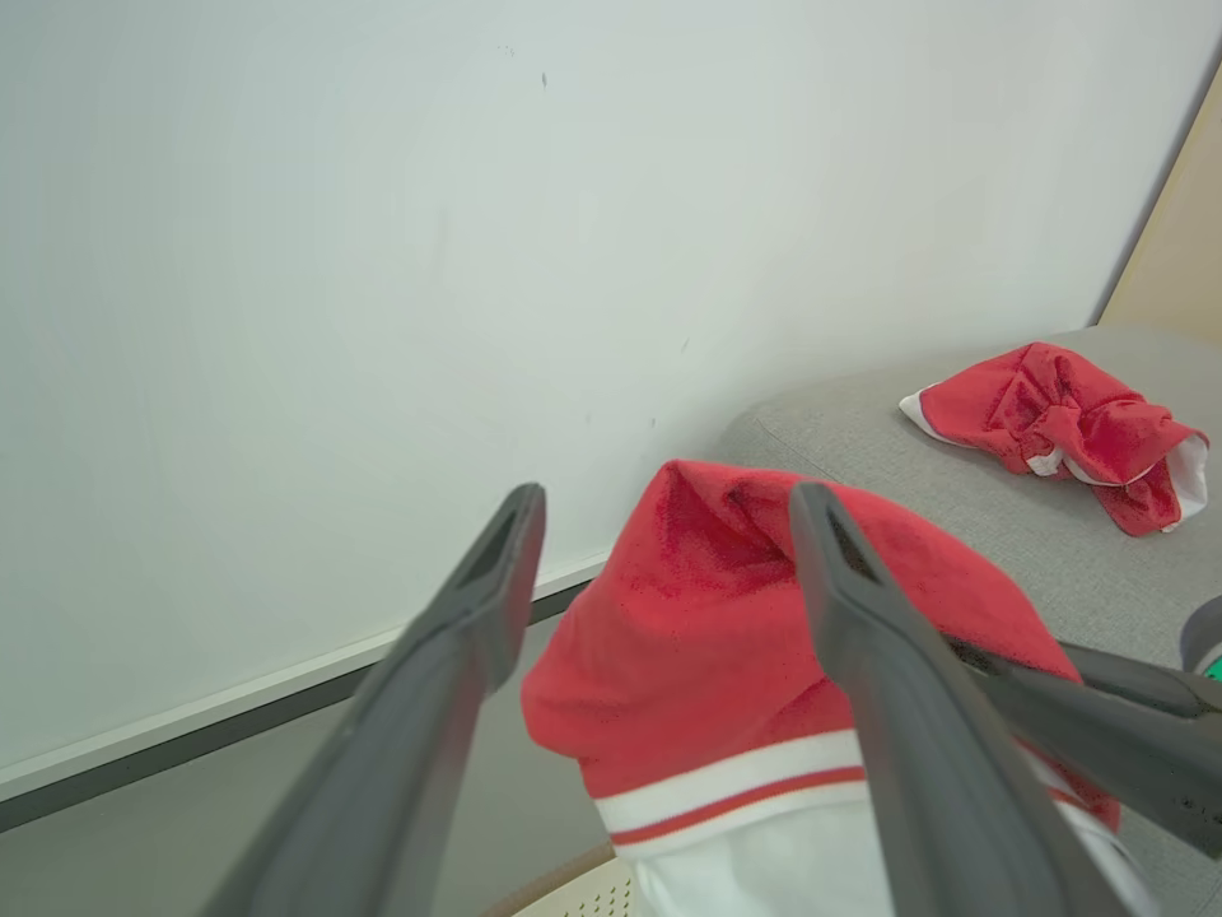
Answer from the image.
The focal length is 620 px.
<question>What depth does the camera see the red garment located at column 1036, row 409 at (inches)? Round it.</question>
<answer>22 in</answer>
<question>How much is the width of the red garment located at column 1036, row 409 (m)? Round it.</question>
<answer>0.11 m</answer>
